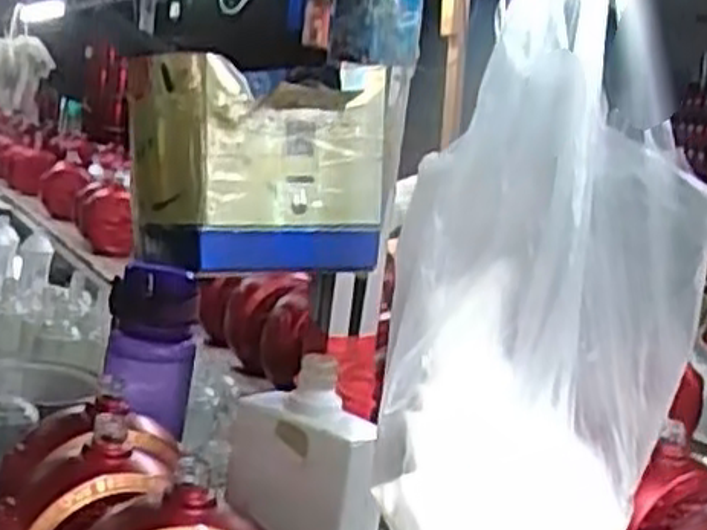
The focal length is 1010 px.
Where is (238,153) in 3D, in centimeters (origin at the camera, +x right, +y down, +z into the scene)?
(-7.3, -7.1, 63.6)

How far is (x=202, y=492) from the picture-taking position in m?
0.585

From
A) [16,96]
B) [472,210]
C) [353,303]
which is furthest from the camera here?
[16,96]

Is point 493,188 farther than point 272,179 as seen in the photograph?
No

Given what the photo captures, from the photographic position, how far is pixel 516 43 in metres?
0.502

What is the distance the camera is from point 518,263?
0.501 metres

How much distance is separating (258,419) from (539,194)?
0.945ft

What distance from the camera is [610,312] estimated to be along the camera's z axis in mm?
532

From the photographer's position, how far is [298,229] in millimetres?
664

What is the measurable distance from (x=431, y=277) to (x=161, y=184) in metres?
0.240

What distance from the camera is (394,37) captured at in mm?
753

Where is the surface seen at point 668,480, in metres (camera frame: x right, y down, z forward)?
(0.218, 0.149, 0.706)

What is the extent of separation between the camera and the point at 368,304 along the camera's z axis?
73.5cm

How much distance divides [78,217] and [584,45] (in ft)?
5.837

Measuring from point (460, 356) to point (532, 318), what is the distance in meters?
0.044

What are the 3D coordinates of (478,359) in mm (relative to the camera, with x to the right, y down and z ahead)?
(64, 49, 520)

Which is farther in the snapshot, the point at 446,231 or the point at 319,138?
the point at 319,138

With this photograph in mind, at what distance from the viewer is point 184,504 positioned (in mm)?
578

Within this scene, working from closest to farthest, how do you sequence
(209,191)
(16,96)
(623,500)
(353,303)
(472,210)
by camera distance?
(472,210) < (623,500) < (209,191) < (353,303) < (16,96)

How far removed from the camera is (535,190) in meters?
0.498

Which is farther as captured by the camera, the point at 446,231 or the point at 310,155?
the point at 310,155

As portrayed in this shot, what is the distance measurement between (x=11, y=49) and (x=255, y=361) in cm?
124.2

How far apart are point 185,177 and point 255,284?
2.161ft
